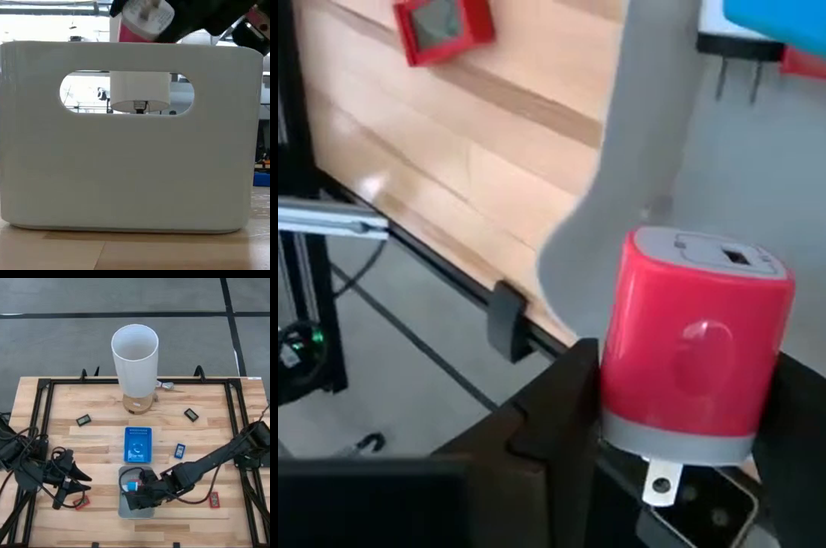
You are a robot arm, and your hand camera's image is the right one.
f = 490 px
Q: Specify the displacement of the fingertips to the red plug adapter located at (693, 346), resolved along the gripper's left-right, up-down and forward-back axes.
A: right 0.0 cm, up 1.7 cm and back 2.5 cm
